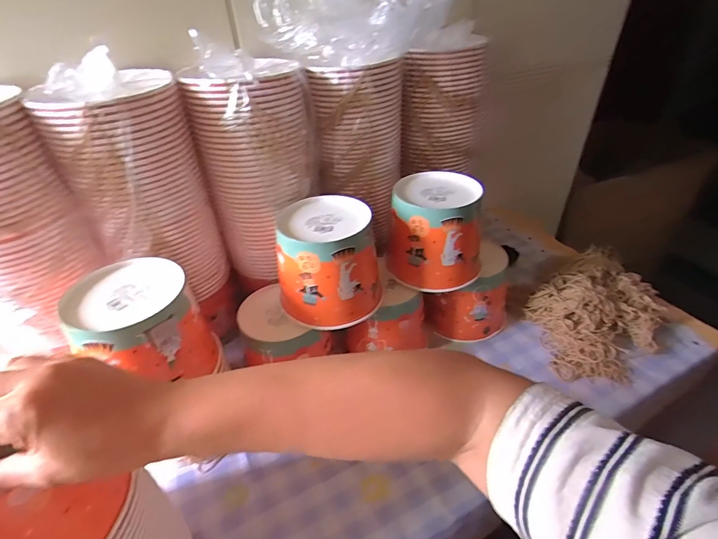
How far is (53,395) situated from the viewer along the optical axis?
0.22 m

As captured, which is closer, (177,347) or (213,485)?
(177,347)

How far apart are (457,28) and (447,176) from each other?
228 millimetres

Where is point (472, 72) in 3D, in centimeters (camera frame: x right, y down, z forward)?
(17.8, -30.6, 60.3)

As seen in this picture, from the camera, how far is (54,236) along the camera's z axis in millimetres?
487

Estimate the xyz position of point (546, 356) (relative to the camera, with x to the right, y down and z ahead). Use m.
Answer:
(0.331, 0.153, 0.683)

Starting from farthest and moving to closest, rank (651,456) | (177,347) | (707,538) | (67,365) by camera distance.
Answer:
(177,347)
(67,365)
(651,456)
(707,538)

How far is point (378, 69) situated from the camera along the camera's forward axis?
0.55m

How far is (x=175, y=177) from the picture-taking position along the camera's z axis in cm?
52.8

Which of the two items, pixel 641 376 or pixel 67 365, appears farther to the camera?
pixel 641 376

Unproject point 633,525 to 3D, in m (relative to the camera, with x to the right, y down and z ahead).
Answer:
(0.131, 0.122, 0.184)

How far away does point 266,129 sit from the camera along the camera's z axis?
20.45 inches

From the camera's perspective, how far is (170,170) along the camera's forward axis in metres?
0.52

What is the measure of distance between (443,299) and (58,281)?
56.7 cm

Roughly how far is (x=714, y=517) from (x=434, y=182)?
51.4 centimetres

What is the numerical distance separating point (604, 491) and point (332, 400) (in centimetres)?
15.2

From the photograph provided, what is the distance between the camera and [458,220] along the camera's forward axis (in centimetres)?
54.9

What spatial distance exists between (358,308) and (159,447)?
0.34 metres

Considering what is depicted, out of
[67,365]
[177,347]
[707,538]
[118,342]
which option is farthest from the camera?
[177,347]

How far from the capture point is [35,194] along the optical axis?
0.46 m

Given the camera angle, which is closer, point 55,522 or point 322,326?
point 55,522

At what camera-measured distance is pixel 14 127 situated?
432 mm

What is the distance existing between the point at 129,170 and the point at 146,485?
1.206ft
